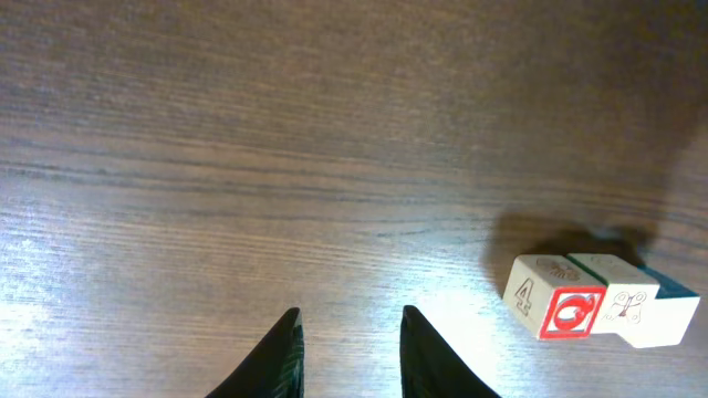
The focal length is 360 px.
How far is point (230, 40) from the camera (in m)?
0.13
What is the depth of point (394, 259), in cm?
17.7
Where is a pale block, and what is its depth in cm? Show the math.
Pixel: (633, 286)
Edge pixels: (613, 255), (613, 332)
Size in the image = 332 - 255 = 77 px
Physical size ≈ 4.0 cm
Depth = focal length * physical size / size in the image = 360 * 4.0 / 77 = 18.7 cm
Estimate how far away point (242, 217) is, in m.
0.15
